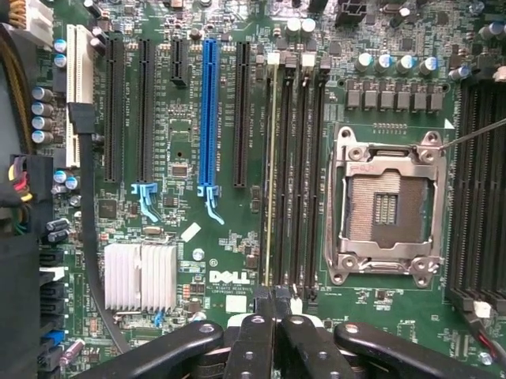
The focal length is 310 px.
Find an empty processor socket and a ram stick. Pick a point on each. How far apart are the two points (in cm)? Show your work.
Empty processor socket: pixel (387, 207), depth: about 20.1 cm
Ram stick: pixel (271, 174), depth: about 19.9 cm
Gap in the image plane: about 7.8 cm
Depth gap = 20.1 - 19.9 = 0.2 cm
Straight-line distance = sqrt(gap in the image plane^2 + depth gap^2) = sqrt(7.8^2 + 0.2^2) = 7.8 cm
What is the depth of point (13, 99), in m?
0.191
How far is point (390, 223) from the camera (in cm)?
20.1
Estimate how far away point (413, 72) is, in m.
0.198
